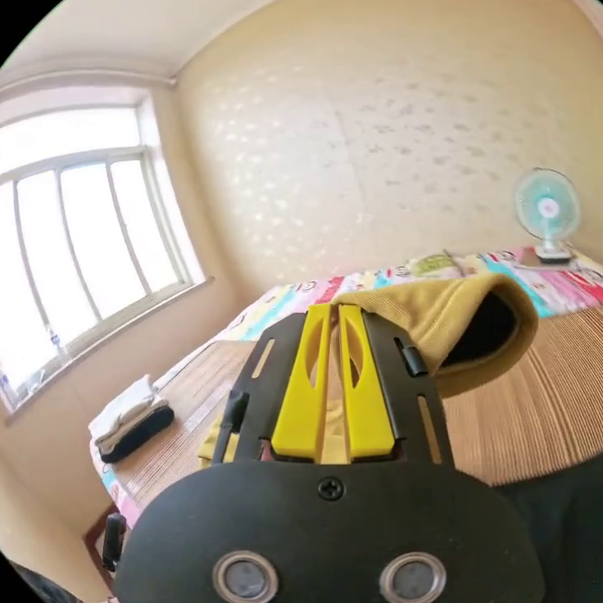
| the point at x=224, y=227 z-depth | 2.17 m |
| the point at x=219, y=125 depth value | 1.73 m |
| est. distance the point at x=219, y=125 to the point at x=208, y=366 | 2.05 m |
| distance to the point at x=241, y=215 minus distance to the point at x=452, y=154 | 0.93 m |
| depth reading for the point at x=140, y=300 | 1.77 m |
| measured depth of the point at x=242, y=163 | 1.80 m |
| measured depth of the point at x=208, y=366 | 1.14 m |
